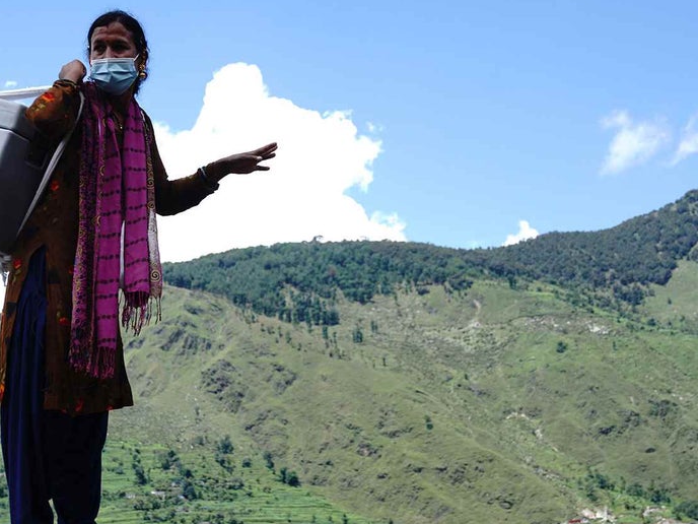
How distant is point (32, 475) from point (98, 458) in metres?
0.35

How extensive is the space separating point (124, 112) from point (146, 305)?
0.81 meters

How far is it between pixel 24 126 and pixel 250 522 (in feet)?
241

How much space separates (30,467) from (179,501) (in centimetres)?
7190

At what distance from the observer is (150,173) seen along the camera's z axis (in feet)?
16.3

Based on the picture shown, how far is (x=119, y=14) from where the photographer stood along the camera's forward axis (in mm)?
4859

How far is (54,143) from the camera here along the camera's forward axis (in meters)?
4.58

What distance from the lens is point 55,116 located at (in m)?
4.44

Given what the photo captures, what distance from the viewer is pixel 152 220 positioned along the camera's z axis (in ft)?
16.2

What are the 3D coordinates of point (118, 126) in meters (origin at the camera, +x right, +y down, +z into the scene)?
(-0.95, -0.56, 4.83)

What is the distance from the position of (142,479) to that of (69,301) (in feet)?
243

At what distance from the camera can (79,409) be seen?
4536 millimetres

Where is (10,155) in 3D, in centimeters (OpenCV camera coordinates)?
(-127, -40, 441)

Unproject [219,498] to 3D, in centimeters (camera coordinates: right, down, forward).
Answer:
(-861, 1567, 7866)

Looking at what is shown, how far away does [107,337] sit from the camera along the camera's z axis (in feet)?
14.9

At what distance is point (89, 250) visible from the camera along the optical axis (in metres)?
4.64

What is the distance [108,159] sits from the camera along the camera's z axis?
4.74 m

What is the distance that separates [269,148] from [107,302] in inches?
44.4
